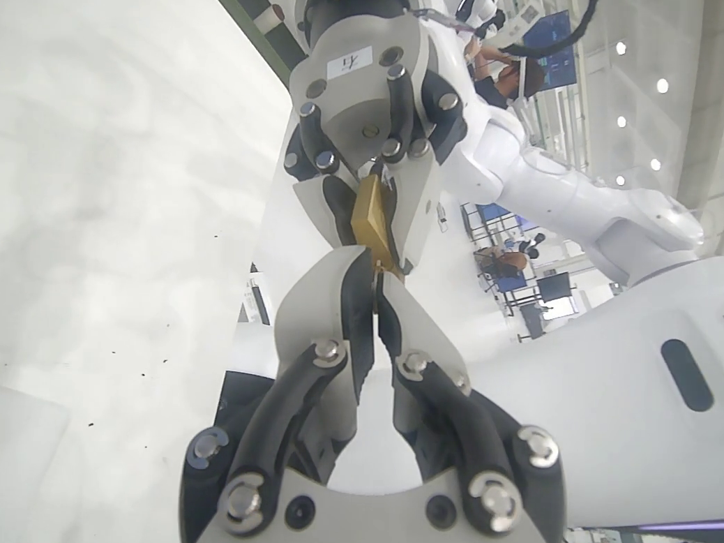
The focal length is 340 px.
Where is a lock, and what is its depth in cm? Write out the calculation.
Pixel: (370, 216)
Endpoints: (353, 233), (388, 225)
Size in the image = sqrt((388 - 353)**2 + (233 - 225)**2) = 36 px
Actual size ~ 1.4 cm
Distance from the camera = focal length * actual size / size in the image = 340 * 1.4 / 36 = 13.2 cm
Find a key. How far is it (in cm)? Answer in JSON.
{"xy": [379, 267], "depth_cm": 13.3}
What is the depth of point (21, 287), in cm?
20.5
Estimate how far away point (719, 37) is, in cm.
330.6
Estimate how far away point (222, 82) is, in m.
0.451
